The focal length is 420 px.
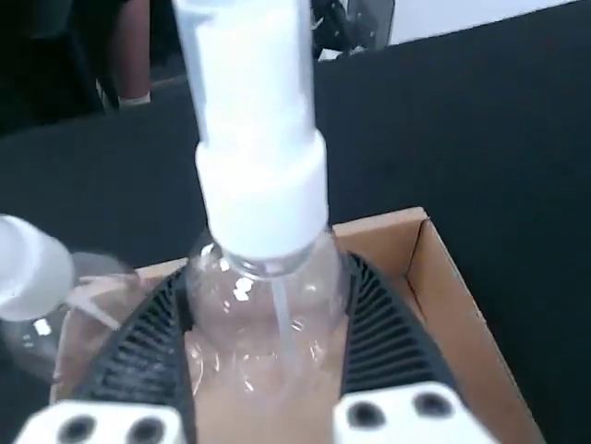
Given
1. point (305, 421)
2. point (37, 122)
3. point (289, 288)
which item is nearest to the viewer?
point (289, 288)

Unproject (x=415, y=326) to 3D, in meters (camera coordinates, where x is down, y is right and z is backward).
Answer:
(0.024, 0.028, -0.094)

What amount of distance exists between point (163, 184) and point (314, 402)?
0.487 feet

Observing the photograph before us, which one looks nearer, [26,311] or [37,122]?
[26,311]

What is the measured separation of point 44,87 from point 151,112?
1.752 ft

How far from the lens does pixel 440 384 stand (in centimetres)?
8.1

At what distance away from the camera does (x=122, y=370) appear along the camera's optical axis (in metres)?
0.083

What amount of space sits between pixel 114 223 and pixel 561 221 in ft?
0.799

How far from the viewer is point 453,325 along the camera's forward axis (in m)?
0.167

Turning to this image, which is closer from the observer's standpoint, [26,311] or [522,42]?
[26,311]

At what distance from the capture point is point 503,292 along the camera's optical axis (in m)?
0.204

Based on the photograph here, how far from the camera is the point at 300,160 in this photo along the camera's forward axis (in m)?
0.077

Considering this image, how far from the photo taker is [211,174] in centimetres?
7.8

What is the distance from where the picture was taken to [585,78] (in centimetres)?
26.4

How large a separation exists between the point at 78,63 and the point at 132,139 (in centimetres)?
55.8

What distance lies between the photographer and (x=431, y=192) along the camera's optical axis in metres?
0.236

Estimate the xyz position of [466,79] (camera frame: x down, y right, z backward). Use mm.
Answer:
(-89, 114, -273)
